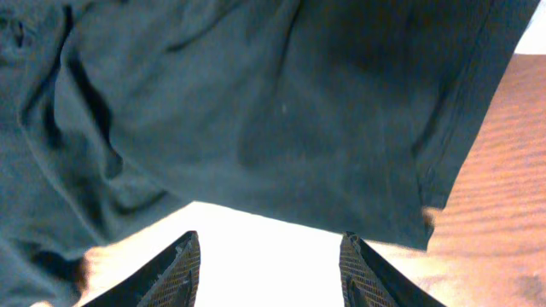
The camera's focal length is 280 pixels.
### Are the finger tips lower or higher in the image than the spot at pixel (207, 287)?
higher

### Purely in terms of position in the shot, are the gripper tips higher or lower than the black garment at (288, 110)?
lower

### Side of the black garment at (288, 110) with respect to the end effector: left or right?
right

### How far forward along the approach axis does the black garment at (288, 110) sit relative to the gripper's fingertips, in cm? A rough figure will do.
12

